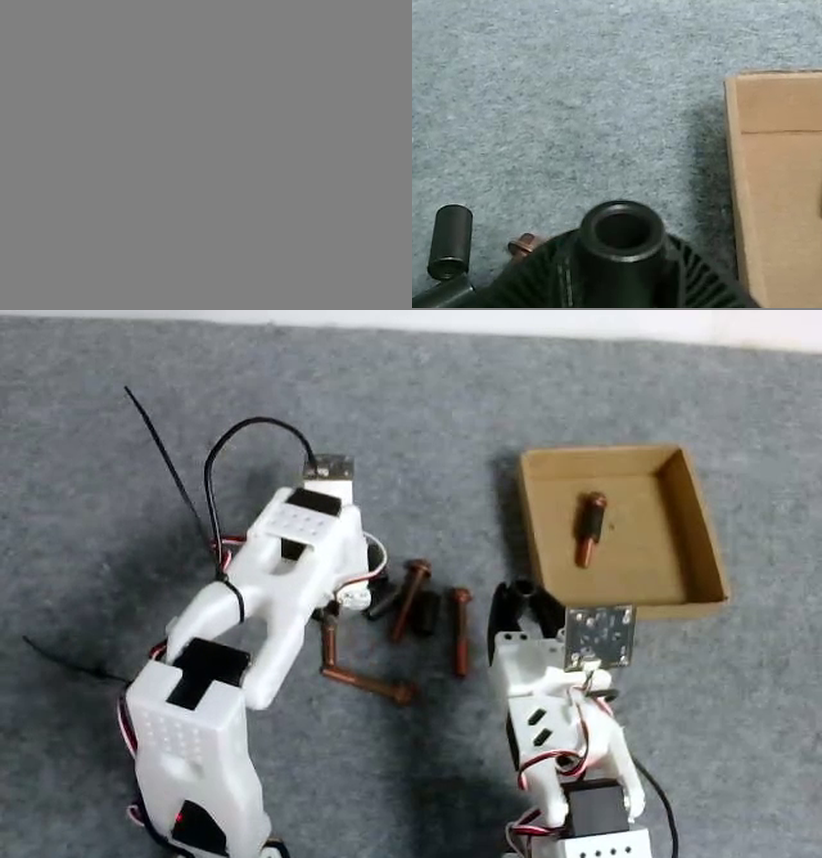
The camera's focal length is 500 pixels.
1. What depth would a depth sensor at the camera report for point (699, 291)? Give it in metres. A rough figure will do.
0.10
2. which is nearer, point (534, 258) or point (428, 221)
point (534, 258)
3. Depth estimate for point (589, 20), please. Give it in metres. A rough figure will do.
0.41
4. What's the camera depth reading for point (494, 16)? Give it in metres. A rough figure will do.
0.43
5. Distance, point (494, 16) to point (589, 20)? Give it in metres. A rough figure will do.
0.08
6. What's the camera's distance to point (644, 22)? Give it in metres. A rough figure will do.
0.40
7. Point (644, 22) to point (600, 176), how far? Give it in metres. A rough figure will do.
0.17
